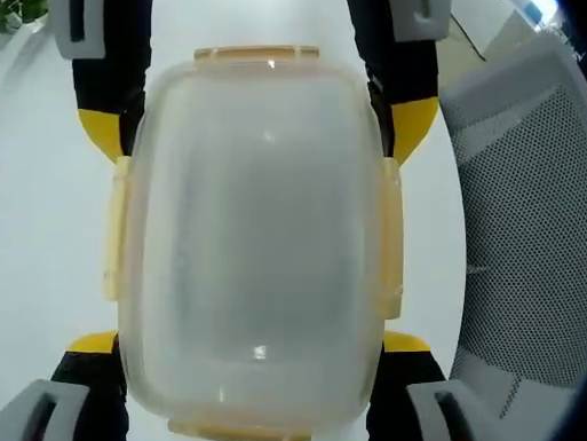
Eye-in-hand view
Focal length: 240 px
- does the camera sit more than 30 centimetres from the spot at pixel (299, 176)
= Nope
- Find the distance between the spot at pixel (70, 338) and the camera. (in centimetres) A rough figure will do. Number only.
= 13
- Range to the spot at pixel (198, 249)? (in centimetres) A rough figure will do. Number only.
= 12
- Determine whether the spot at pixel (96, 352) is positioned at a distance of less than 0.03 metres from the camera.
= Nope
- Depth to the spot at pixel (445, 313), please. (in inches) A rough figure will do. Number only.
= 6
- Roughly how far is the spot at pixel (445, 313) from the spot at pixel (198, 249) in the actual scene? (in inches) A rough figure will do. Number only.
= 7
